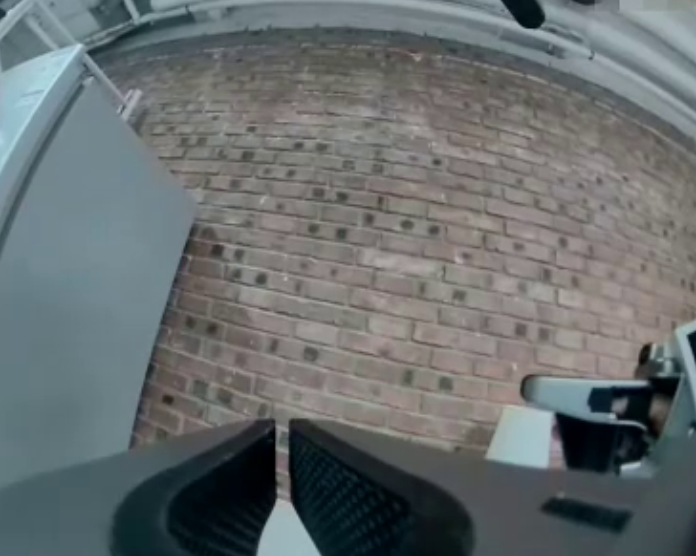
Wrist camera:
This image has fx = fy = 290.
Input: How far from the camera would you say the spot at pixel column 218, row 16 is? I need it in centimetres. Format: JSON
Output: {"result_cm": 114.0}
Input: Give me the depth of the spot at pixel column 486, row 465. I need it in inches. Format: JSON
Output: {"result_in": 2.7}
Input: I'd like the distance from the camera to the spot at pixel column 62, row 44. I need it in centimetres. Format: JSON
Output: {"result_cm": 49.7}
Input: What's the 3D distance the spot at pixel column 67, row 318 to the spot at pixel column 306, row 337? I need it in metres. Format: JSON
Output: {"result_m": 0.566}
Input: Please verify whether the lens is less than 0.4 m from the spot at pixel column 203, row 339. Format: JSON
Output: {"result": false}
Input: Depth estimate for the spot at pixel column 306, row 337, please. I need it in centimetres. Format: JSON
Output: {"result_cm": 76.3}
